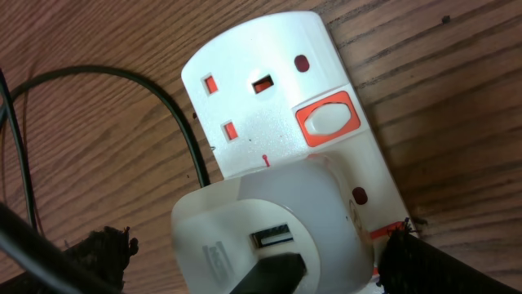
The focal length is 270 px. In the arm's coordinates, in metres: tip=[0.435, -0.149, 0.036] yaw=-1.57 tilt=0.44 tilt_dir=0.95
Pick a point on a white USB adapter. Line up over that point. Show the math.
White USB adapter: at (269, 224)
Going straight down, the gripper lands at: (257, 243)
Error right in the image: about 0.009 m
Error up in the image: about 0.014 m
Image right, in the arm's axes = (cos(yaw), sin(yaw)) = (cos(-1.57), sin(-1.57)) = (0.001, -1.000)
Image up, in the arm's axes = (-sin(yaw), cos(yaw)) = (1.000, 0.001)
Move = error right * image right + error up * image up = 0.009 * (0.001, -1.000) + 0.014 * (1.000, 0.001) = (0.014, -0.009) m
Goal = tip + move = (0.435, -0.149) + (0.014, -0.009) = (0.449, -0.158) m
Length of the move = sqrt(0.014^2 + (-0.009)^2) = 0.017 m
Lined up to begin with (within 0.02 m)? 0.017 < 0.02, so yes
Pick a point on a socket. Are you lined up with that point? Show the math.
Socket: at (261, 106)
Going straight down, the gripper lands at: (257, 243)
Error right in the image: about -0.007 m
Error up in the image: about 0.047 m
Image right, in the arm's axes = (cos(yaw), sin(yaw)) = (cos(-1.57), sin(-1.57)) = (0.001, -1.000)
Image up, in the arm's axes = (-sin(yaw), cos(yaw)) = (1.000, 0.001)
Move = error right * image right + error up * image up = -0.007 * (0.001, -1.000) + 0.047 * (1.000, 0.001) = (0.047, 0.007) m
Goal = tip + move = (0.435, -0.149) + (0.047, 0.007) = (0.482, -0.142) m
Length of the move = sqrt(0.047^2 + 0.007^2) = 0.048 m
Lined up (within 0.02 m)? 0.048 >= 0.02, so no
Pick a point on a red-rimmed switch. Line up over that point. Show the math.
Red-rimmed switch: at (327, 120)
Going straight down, the gripper lands at: (257, 243)
Error right in the image: about 0.020 m
Error up in the image: about 0.043 m
Image right, in the arm's axes = (cos(yaw), sin(yaw)) = (cos(-1.57), sin(-1.57)) = (0.001, -1.000)
Image up, in the arm's axes = (-sin(yaw), cos(yaw)) = (1.000, 0.001)
Move = error right * image right + error up * image up = 0.020 * (0.001, -1.000) + 0.043 * (1.000, 0.001) = (0.043, -0.020) m
Goal = tip + move = (0.435, -0.149) + (0.043, -0.020) = (0.478, -0.169) m
Length of the move = sqrt(0.043^2 + (-0.020)^2) = 0.047 m
Lined up to begin with (within 0.02 m)? 0.047 >= 0.02, so no
